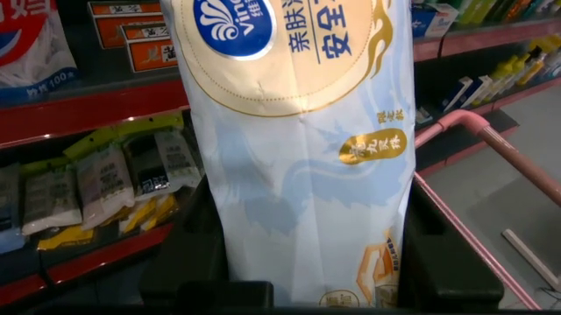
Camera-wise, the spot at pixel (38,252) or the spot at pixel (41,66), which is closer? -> The spot at pixel (41,66)
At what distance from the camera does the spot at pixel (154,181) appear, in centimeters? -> 62.3 cm
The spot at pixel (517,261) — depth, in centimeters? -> 135.8 cm
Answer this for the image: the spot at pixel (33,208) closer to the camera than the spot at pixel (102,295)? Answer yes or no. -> Yes
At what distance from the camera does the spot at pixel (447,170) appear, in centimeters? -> 155.1 cm
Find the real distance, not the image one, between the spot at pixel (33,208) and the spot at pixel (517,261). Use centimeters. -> 187.9 cm
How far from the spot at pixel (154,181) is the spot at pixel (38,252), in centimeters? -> 27.0 cm
